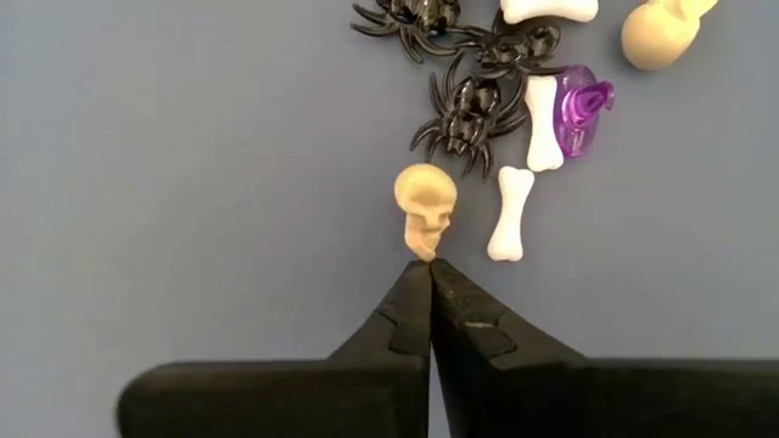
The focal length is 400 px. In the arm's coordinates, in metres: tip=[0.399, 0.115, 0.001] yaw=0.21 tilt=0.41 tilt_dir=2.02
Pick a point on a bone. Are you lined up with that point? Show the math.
Bone: pixel (515, 178)
Going straight down, the gripper lands at: (426, 288)
Gap right in the image ≈ 0.024 m
Gap up in the image ≈ 0.030 m
Image right, in the arm's axes = (cos(yaw), sin(yaw)) = (cos(0.21), sin(0.21)) = (0.978, 0.208)
Image up, in the arm's axes = (-sin(yaw), cos(yaw)) = (-0.208, 0.978)
Move = gap right * image right + gap up * image up = 0.024 * (0.978, 0.208) + 0.030 * (-0.208, 0.978) = (0.017, 0.034) m
Target = tip + move = (0.399, 0.115) + (0.017, 0.034) = (0.416, 0.149) m
Length of the move = sqrt(0.017^2 + 0.034^2) = 0.038 m
Lined up (within 0.02 m)? 0.038 >= 0.02, so no
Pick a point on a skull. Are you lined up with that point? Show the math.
Skull: pixel (426, 189)
Going straight down, the gripper lands at: (426, 288)
Gap right in the image ≈ 0.000 m
Gap up in the image ≈ 0.025 m
Image right, in the arm's axes = (cos(yaw), sin(yaw)) = (cos(0.21), sin(0.21)) = (0.978, 0.208)
Image up, in the arm's axes = (-sin(yaw), cos(yaw)) = (-0.208, 0.978)
Move = gap right * image right + gap up * image up = 0.000 * (0.978, 0.208) + 0.025 * (-0.208, 0.978) = (-0.005, 0.024) m
Target = tip + move = (0.399, 0.115) + (-0.005, 0.024) = (0.394, 0.139) m
Length of the move = sqrt((-0.005)^2 + 0.024^2) = 0.025 m
Lined up (within 0.02 m)? 0.025 >= 0.02, so no
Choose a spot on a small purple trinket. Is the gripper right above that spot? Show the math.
Small purple trinket: pixel (586, 95)
Going straight down, the gripper lands at: (426, 288)
Gap right in the image ≈ 0.040 m
Gap up in the image ≈ 0.051 m
Image right, in the arm's axes = (cos(yaw), sin(yaw)) = (cos(0.21), sin(0.21)) = (0.978, 0.208)
Image up, in the arm's axes = (-sin(yaw), cos(yaw)) = (-0.208, 0.978)
Move = gap right * image right + gap up * image up = 0.040 * (0.978, 0.208) + 0.051 * (-0.208, 0.978) = (0.029, 0.058) m
Target = tip + move = (0.399, 0.115) + (0.029, 0.058) = (0.428, 0.173) m
Length of the move = sqrt(0.029^2 + 0.058^2) = 0.065 m
Lined up (within 0.02 m)? 0.065 >= 0.02, so no
